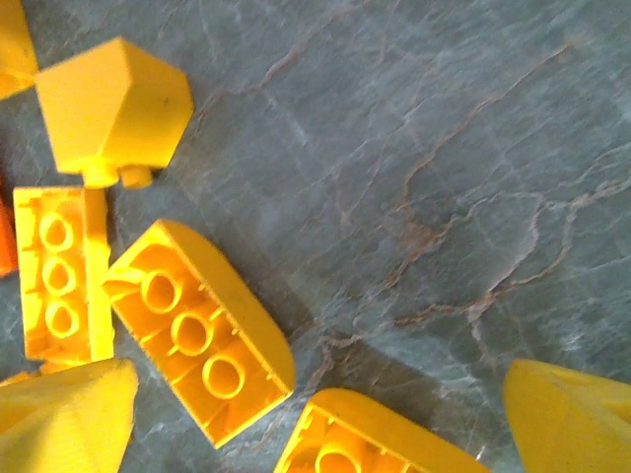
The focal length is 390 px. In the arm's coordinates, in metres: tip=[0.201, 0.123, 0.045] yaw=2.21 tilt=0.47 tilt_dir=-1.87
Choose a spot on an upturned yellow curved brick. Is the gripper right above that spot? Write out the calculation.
Upturned yellow curved brick: at (375, 439)
Where the gripper would land: (350, 333)
Gap right in the picture ≈ 0.011 m
Gap up in the picture ≈ -0.022 m
Picture right, in the arm's axes = (cos(yaw), sin(yaw)) = (cos(2.21), sin(2.21)) = (-0.597, 0.803)
Picture up, in the arm's axes = (-sin(yaw), cos(yaw)) = (-0.803, -0.597)
Move = gap right × picture right + gap up × picture up = 0.011 × (-0.597, 0.803) + (-0.022) × (-0.803, -0.597) = (0.011, 0.022) m
New position = tip + move = (0.201, 0.123) + (0.011, 0.022) = (0.212, 0.145) m
Length of the move = √(0.011² + 0.022²) = 0.025 m
Lined up (within 0.02 m)? 0.025 ≥ 0.02, so no
